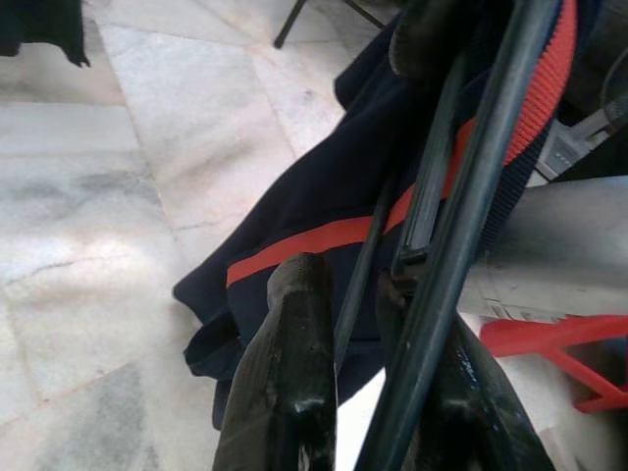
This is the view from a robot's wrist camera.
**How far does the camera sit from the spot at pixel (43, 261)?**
Around 676 mm.

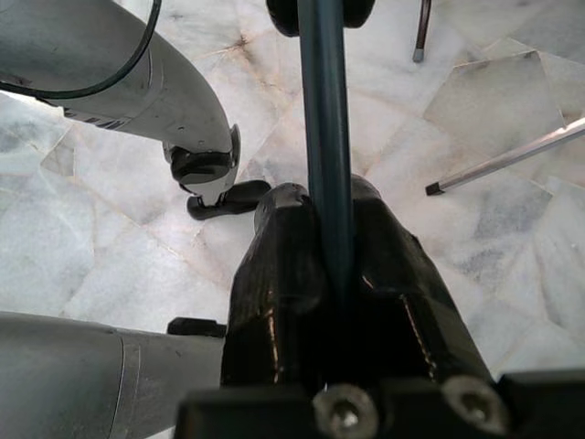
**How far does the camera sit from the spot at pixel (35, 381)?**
Around 203 mm.

